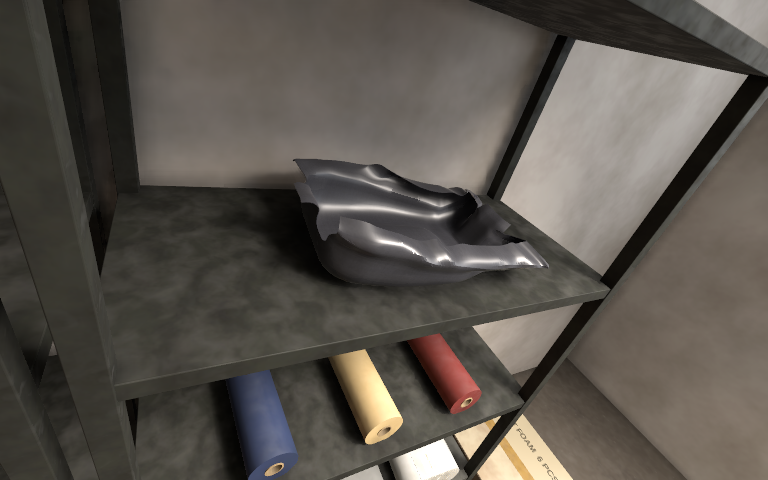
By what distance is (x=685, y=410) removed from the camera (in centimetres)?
197.6

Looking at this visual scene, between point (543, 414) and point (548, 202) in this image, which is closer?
point (548, 202)

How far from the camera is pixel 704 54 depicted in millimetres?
563

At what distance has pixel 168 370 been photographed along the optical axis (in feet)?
1.331

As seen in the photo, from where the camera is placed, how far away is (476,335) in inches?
49.65

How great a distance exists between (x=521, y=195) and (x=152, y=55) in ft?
3.699

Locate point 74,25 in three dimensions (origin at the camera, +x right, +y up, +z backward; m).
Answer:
(-0.483, 0.335, -0.556)

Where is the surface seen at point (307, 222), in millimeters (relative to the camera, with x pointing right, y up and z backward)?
(-142, 32, -661)

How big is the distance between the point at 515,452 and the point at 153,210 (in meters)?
1.622

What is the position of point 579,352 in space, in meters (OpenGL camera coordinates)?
(1.370, -0.789, -2.498)

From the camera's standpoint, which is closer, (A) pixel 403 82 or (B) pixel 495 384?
(A) pixel 403 82

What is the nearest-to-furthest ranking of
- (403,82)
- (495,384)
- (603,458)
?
(403,82), (495,384), (603,458)

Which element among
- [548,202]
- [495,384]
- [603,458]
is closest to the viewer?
[495,384]

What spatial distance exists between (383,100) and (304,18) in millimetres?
242

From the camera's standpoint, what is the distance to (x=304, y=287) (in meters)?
0.578

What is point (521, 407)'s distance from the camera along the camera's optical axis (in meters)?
1.079

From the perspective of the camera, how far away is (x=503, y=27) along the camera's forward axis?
87.3cm

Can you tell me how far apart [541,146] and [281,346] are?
3.496 ft

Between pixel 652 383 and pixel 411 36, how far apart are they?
7.889 ft

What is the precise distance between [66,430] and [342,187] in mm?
746

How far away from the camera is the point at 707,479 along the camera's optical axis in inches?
74.96

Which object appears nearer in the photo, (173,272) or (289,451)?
(173,272)

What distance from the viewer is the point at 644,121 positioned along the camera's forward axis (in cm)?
134.7
